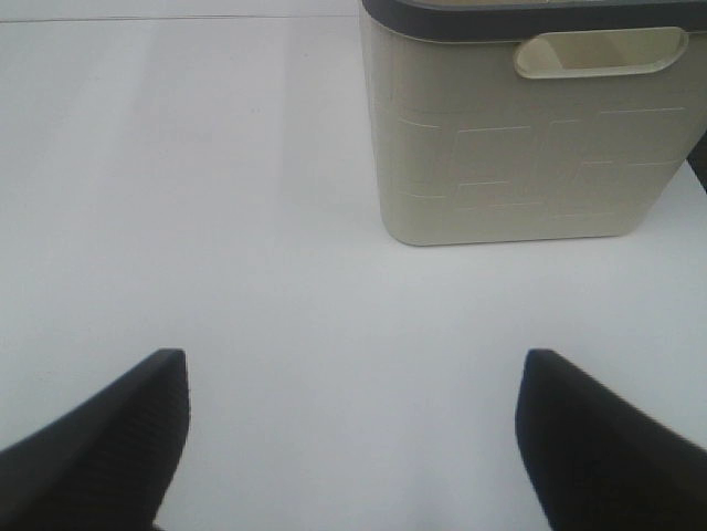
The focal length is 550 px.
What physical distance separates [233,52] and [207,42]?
37 mm

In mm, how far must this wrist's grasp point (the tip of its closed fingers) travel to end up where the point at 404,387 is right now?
270

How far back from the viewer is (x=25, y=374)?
38.5cm

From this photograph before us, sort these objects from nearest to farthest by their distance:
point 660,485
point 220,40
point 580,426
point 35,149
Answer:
point 660,485, point 580,426, point 35,149, point 220,40

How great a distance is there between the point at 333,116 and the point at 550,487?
19.32 inches

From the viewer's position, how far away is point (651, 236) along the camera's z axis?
1.526ft

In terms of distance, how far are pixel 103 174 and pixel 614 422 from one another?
50.6 centimetres

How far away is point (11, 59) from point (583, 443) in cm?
71.0

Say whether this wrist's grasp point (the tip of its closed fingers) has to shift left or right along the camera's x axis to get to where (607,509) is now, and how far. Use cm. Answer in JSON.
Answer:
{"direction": "right", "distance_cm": 3.9}

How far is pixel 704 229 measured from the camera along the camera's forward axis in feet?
1.540

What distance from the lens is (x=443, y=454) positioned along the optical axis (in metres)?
0.352

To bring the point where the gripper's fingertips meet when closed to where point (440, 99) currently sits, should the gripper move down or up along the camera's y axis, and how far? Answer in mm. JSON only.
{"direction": "up", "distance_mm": 118}

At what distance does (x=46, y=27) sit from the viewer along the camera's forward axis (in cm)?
65.5

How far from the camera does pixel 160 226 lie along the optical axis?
1.537ft

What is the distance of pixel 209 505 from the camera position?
334mm

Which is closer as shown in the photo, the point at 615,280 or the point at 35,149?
the point at 615,280

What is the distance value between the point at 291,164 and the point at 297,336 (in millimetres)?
183

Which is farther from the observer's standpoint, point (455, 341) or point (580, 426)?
point (455, 341)

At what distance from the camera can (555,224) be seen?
0.438 meters

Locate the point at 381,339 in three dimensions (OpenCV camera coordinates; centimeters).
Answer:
(2.0, 6.8, 40.3)

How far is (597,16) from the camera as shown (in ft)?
0.917

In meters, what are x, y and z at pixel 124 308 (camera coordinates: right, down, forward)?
(-0.172, 0.046, 0.418)

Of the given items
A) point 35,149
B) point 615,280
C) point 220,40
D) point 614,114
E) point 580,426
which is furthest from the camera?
point 220,40

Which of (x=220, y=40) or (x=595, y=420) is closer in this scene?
(x=595, y=420)

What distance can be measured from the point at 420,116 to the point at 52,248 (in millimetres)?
317

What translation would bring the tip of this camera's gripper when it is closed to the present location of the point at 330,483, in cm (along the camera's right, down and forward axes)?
(-1.4, 11.4, 22.1)

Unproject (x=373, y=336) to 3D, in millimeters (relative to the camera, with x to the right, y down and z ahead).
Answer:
(15, 66, 404)
